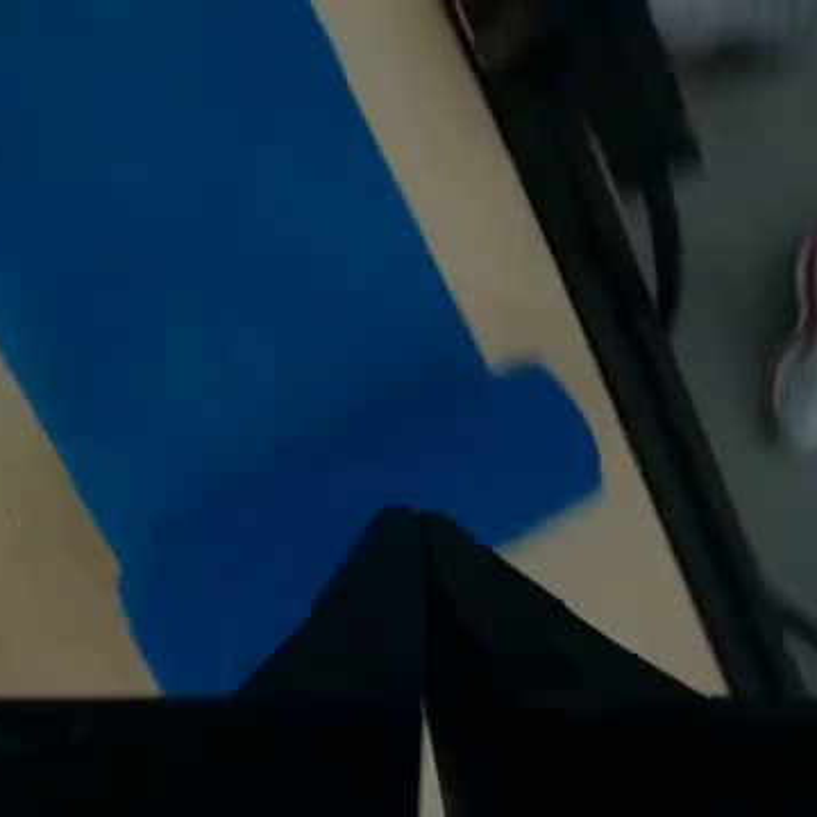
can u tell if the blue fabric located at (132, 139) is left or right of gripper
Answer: left
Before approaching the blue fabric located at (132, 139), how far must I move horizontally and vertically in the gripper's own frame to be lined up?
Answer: 0.061 metres to the left / 0.057 metres up
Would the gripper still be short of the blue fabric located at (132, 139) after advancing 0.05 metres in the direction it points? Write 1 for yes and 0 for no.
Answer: 1
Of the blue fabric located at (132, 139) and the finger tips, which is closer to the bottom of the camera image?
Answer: the finger tips
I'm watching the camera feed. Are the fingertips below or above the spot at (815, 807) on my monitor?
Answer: above
